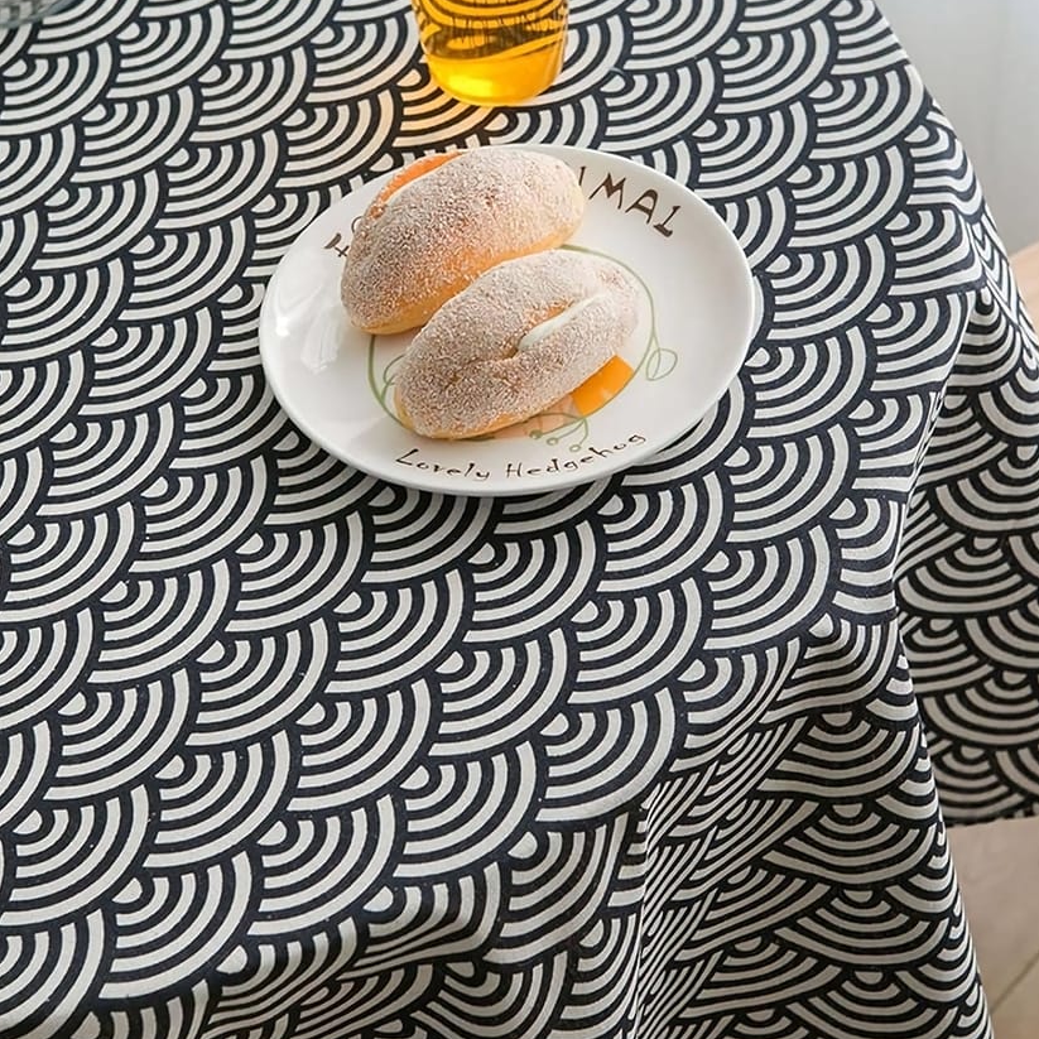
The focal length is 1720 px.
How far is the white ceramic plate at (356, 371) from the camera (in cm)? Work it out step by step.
Endpoints: (259, 318), (762, 318)
Physical size ≈ 25.2 cm
Size in the image = 762 - 259 = 503 px
Distance from the camera = focal length × physical size / size in the image = 1720 × 25.2 / 503 = 86.2 cm
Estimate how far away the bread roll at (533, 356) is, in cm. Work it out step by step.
Endpoints: (409, 428), (623, 267)
Physical size ≈ 12.7 cm
Size in the image = √((623 - 409)² + (428 - 267)²) = 268 px
Distance from the camera = focal length × physical size / size in the image = 1720 × 12.7 / 268 = 81.5 cm
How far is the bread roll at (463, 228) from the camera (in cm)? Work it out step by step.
Endpoints: (341, 298), (570, 167)
Physical size ≈ 13.0 cm
Size in the image = √((570 - 341)² + (298 - 167)²) = 264 px
Distance from the camera = focal length × physical size / size in the image = 1720 × 13.0 / 264 = 84.7 cm
